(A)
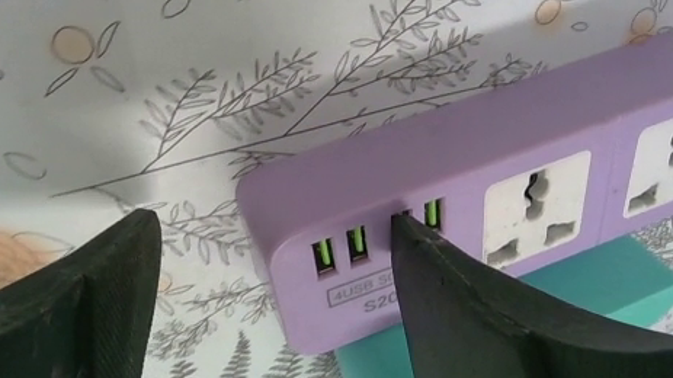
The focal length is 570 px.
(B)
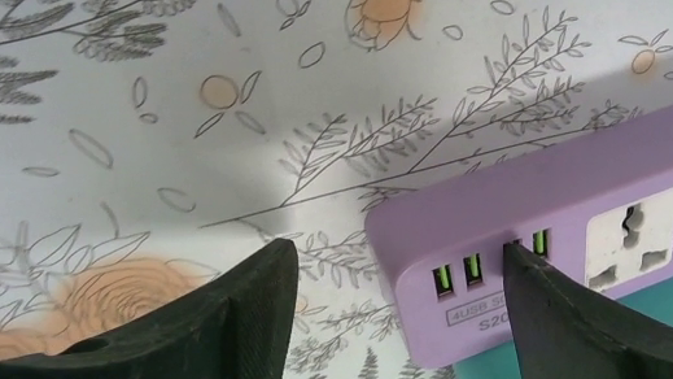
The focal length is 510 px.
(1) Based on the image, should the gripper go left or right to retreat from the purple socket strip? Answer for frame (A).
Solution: left
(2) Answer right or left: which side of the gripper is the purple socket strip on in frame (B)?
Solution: right
